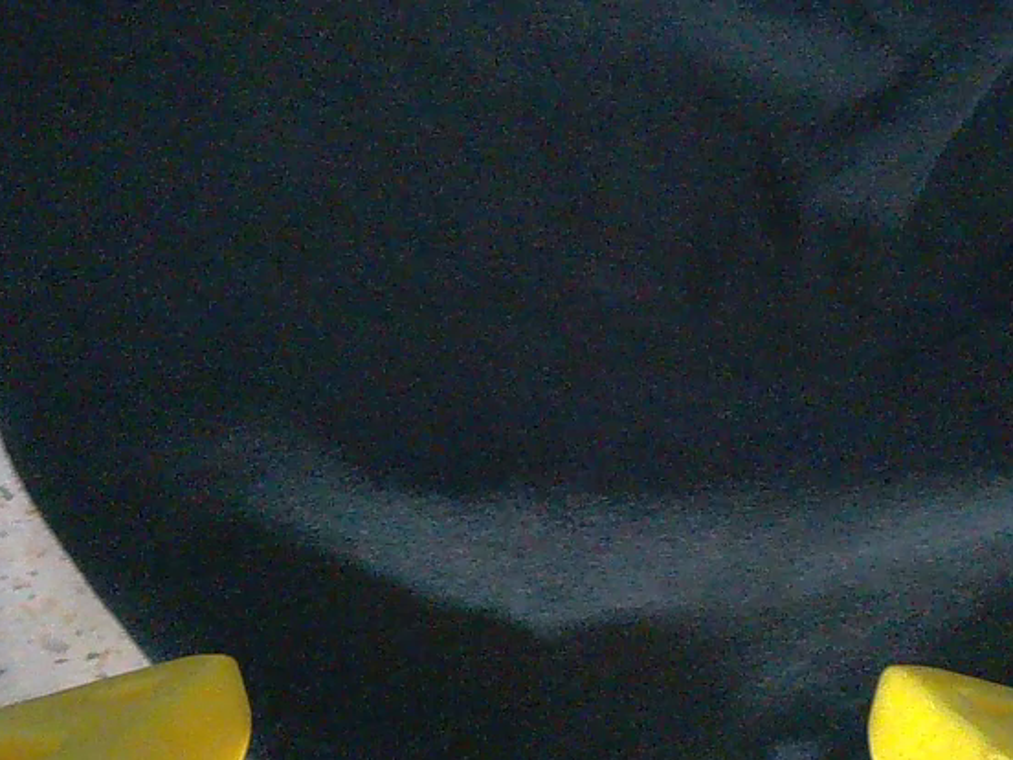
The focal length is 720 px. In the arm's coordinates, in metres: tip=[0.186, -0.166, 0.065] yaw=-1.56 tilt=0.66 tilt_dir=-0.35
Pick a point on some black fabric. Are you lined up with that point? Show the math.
Black fabric: at (547, 368)
Spot straight below the gripper: (488, 646)
Error right in the picture ≈ 0.013 m
Error up in the picture ≈ 0.059 m
Picture right, in the arm's axes = (cos(yaw), sin(yaw)) = (cos(-1.56), sin(-1.56)) = (0.011, -1.000)
Picture up, in the arm's axes = (-sin(yaw), cos(yaw)) = (1.000, 0.011)
Move = error right · picture right + error up · picture up = 0.013 · (0.011, -1.000) + 0.059 · (1.000, 0.011) = (0.059, -0.012) m
New position = tip + move = (0.186, -0.166) + (0.059, -0.012) = (0.245, -0.178) m
Length of the move = √(0.059² + (-0.012)²) = 0.060 m
Lined up (within 0.02 m)? 0.060 ≥ 0.02, so no
